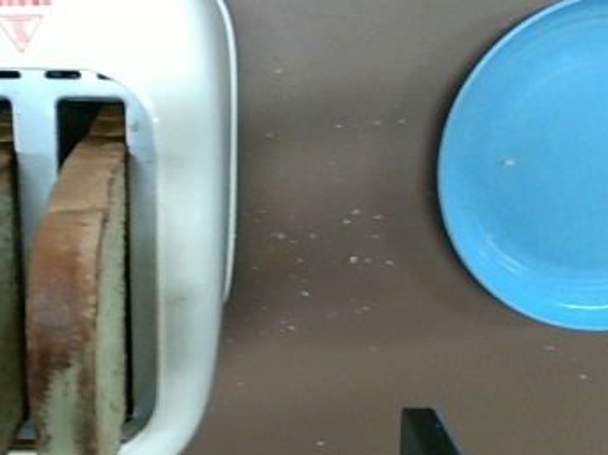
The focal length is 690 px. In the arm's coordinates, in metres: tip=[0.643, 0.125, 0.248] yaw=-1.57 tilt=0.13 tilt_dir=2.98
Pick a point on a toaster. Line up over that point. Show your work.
Toaster: at (185, 209)
Going straight down, the gripper lands at: (222, 265)
Gap right in the picture ≈ -0.013 m
Gap up in the picture ≈ 0.025 m
Picture right, in the arm's axes = (cos(yaw), sin(yaw)) = (cos(-1.57), sin(-1.57)) = (0.001, -1.000)
Picture up, in the arm's axes = (-sin(yaw), cos(yaw)) = (1.000, 0.001)
Move = gap right · picture right + gap up · picture up = -0.013 · (0.001, -1.000) + 0.025 · (1.000, 0.001) = (0.025, 0.013) m
Target = tip + move = (0.643, 0.125) + (0.025, 0.013) = (0.668, 0.138) m
Distance to move = √(0.025² + 0.013²) = 0.028 m
Lined up before moving (within 0.02 m)? 0.028 ≥ 0.02, so no
